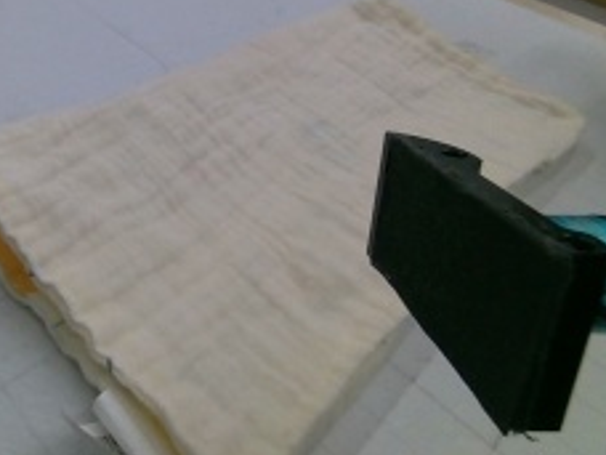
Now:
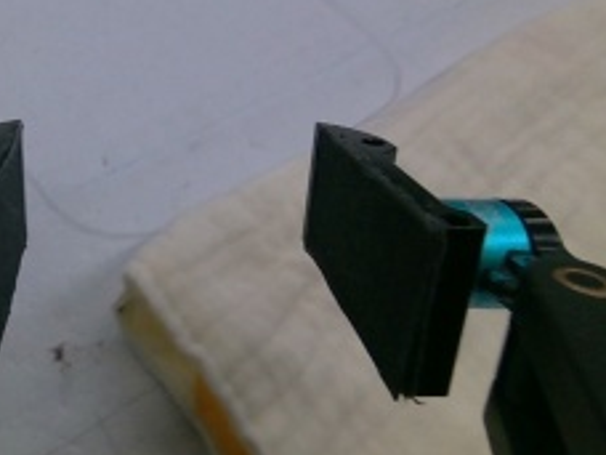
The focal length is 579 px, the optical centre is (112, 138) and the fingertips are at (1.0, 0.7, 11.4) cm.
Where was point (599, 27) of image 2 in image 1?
[301, 38]
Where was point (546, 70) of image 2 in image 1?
[261, 62]
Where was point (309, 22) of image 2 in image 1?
[107, 48]
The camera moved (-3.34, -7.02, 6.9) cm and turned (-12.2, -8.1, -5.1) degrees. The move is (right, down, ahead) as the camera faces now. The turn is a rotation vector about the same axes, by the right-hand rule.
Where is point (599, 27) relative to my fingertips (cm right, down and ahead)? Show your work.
In image 1: (301, 38)
Lens distortion: small
Corrected for the turn = (301, 38) rotated by (12.2, 8.1, 5.1) degrees = (427, -83)
Disparity in x = 427 − 599 = -172 px
Pixels from centre = 427 − 112 = 315 px
Depth = (focal length × move right − pixels from centre × move ahead) ÷ disparity = (579 × (-3.34) − 315 × 6.9) ÷ (-172) = (-1933.86 − 2173.5) ÷ (-172) = -4107.36 ÷ (-172) = 23.9 cm
Right of the camera ≈ 20.4 cm
Down from the camera ≈ -4.6 cm
Offset = (right, down, depth) − fingertips = (20.4, -4.6, 23.9) − (1.0, 0.7, 11.4) = (19.4, -5.3, 12.5) cm
Between the fingers? no
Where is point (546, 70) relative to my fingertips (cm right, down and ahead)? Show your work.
In image 1: (261, 62)
Lens distortion: small
Corrected for the turn = (261, 62) rotated by (12.2, 8.1, 5.1) degrees = (376, -57)
Disparity in x = 376 − 546 = -170 px
Pixels from centre = 376 − 112 = 264 px
Depth = (focal length × move right − pixels from centre × move ahead) ÷ disparity = (579 × (-3.34) − 264 × 6.9) ÷ (-170) = (-1933.86 − 1821.6) ÷ (-170) = -3755.46 ÷ (-170) = 22.1 cm
Right of the camera ≈ 16.8 cm
Down from the camera ≈ -2.6 cm
Offset = (right, down, depth) − fingertips = (16.8, -2.6, 22.1) − (1.0, 0.7, 11.4) = (15.8, -3.3, 10.7) cm
Between the fingers? no
